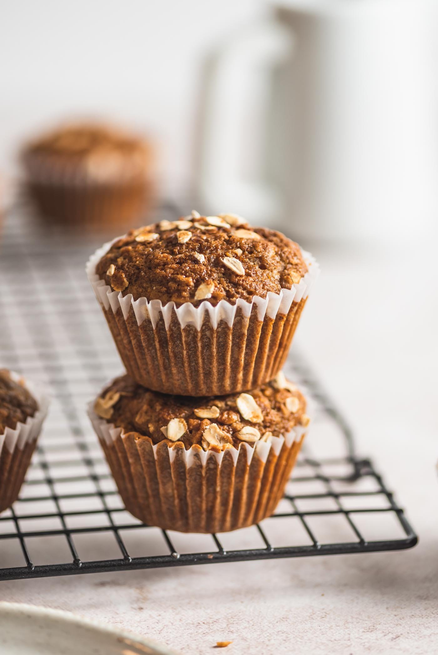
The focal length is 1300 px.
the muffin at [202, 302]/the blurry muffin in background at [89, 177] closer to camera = the muffin
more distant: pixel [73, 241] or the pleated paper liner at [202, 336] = pixel [73, 241]
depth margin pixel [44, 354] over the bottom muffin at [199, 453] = 18.9 centimetres
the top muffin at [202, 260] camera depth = 41.0 centimetres
